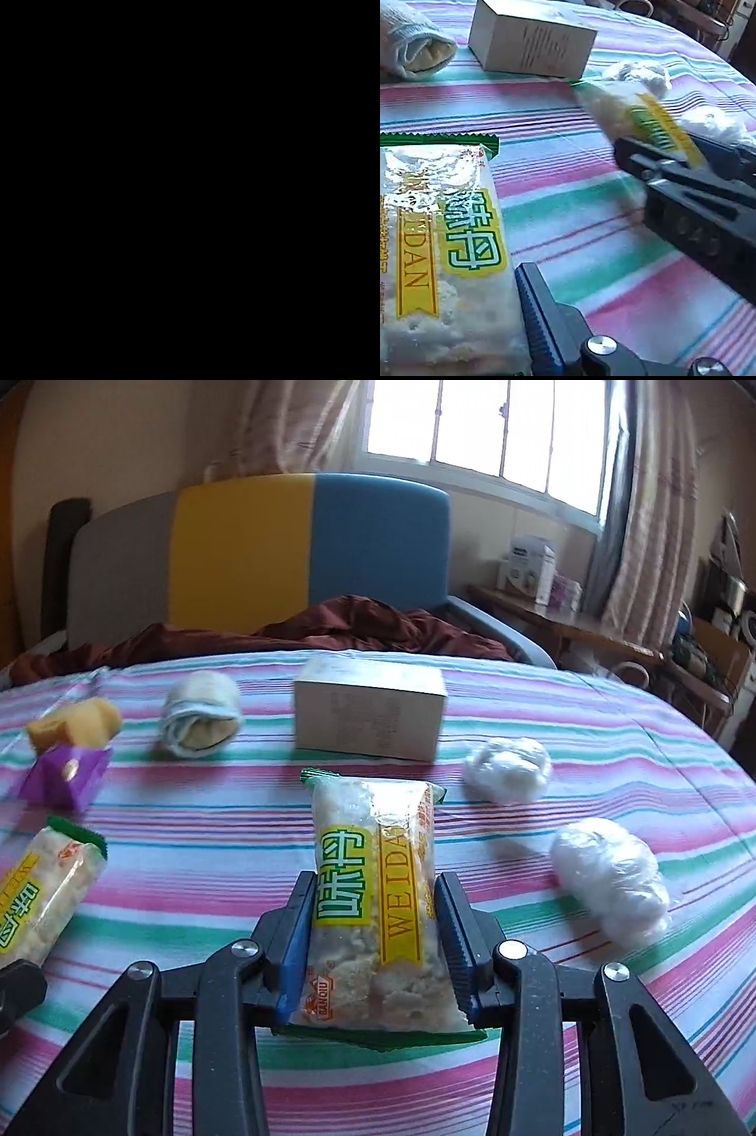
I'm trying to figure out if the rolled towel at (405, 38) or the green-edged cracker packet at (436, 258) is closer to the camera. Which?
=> Between the green-edged cracker packet at (436, 258) and the rolled towel at (405, 38), the nearer to the camera turns out to be the green-edged cracker packet.
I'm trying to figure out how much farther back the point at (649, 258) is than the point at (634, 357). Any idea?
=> Along the optical axis, the point at (649, 258) is offset behind the point at (634, 357) by 111 mm.
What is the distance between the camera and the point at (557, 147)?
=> The photo places the point at (557, 147) at a depth of 237 mm.
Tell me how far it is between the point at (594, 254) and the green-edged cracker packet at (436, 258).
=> The estimated distance from the green-edged cracker packet at (436, 258) to the point at (594, 254) is 90 mm.
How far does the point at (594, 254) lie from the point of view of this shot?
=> The point at (594, 254) appears at a camera distance of 178 mm.
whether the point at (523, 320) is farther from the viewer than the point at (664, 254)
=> Nope.
